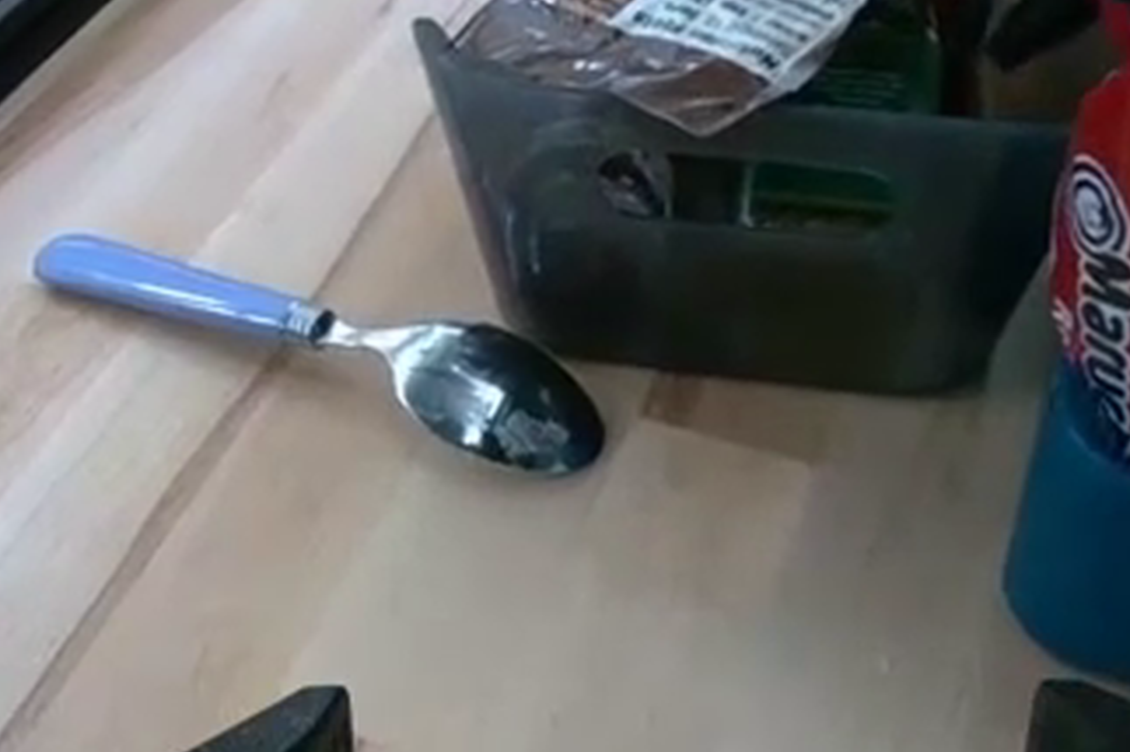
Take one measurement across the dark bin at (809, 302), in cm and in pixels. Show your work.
True size ≈ 11.7 cm
Opposite edges: (466, 182), (1025, 276)
Size in the image = √((1025 − 466)² + (276 − 182)²) = 567 px
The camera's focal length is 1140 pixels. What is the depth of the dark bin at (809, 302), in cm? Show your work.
Depth = focal length × true size / size in the image = 1140 × 11.7 / 567 = 23.5 cm
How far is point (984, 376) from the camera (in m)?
0.269
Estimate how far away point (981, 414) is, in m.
0.263
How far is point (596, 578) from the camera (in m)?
0.243
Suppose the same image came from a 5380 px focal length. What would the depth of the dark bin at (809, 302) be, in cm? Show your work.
Depth = focal length × true size / size in the image = 5380 × 11.7 / 567 = 111.0 cm
